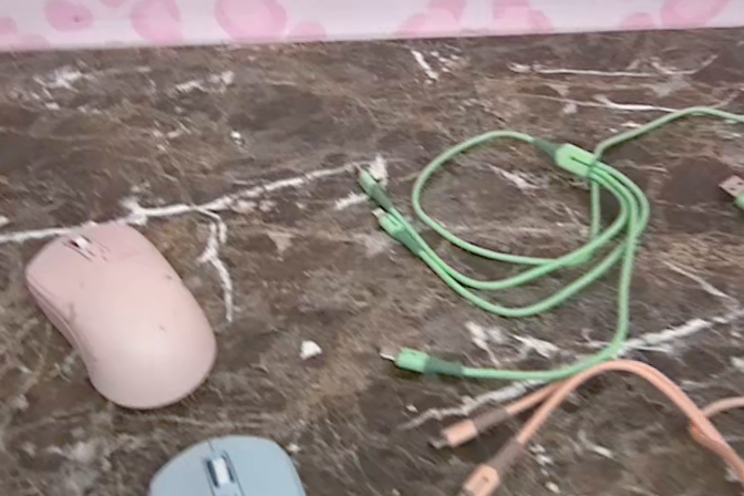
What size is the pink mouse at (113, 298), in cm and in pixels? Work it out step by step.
Real size ≈ 10.2 cm
Edge pixels: (67, 232), (184, 398)
Apparent size = √((184 − 67)² + (398 − 232)²) = 203 px
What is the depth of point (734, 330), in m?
0.375
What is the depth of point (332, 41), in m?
0.602
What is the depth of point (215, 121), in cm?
50.4
